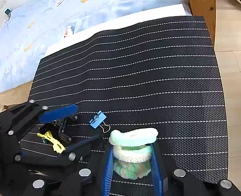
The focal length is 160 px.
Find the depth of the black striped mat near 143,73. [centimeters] 23.3 centimeters
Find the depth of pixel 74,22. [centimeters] 52.9 centimeters
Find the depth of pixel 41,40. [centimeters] 62.9 centimeters
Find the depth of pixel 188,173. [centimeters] 7.1 centimeters
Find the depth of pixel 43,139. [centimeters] 27.4 centimeters
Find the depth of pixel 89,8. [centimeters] 53.0 centimeters
